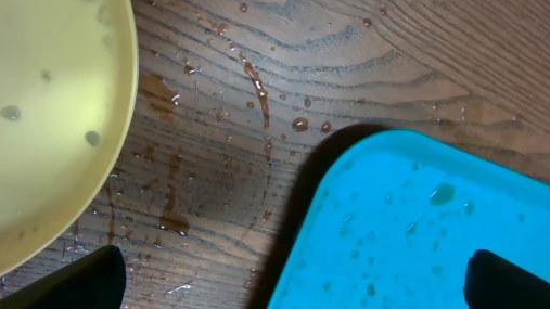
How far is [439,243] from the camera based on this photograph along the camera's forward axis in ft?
0.752

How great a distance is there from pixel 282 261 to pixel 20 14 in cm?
16.7

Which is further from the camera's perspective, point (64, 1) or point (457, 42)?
point (457, 42)

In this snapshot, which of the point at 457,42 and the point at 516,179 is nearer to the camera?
the point at 457,42

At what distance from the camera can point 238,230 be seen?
7.55 inches

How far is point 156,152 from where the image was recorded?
171 mm

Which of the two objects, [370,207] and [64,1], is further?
[370,207]

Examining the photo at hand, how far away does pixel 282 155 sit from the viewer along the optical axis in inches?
7.41

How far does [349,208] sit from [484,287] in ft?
0.388

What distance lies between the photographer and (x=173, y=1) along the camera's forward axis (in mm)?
156

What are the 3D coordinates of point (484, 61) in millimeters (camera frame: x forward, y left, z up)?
(209, -131, 58)

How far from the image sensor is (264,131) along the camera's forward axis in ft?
0.598

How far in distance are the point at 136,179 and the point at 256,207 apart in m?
0.062

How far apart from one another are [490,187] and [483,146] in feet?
0.092

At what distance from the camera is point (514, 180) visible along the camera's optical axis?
226mm

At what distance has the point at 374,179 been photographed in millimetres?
202

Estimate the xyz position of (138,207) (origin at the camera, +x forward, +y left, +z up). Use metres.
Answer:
(0.175, 0.066, -0.025)

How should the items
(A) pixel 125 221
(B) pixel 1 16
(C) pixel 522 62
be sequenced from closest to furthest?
1. (B) pixel 1 16
2. (A) pixel 125 221
3. (C) pixel 522 62

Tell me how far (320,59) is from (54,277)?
0.146 metres

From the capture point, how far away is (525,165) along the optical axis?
24.0 centimetres

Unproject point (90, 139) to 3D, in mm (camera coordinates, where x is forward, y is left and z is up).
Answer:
(150, 76, 6)

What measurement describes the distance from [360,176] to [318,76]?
0.062m

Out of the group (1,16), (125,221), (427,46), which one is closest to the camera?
(1,16)
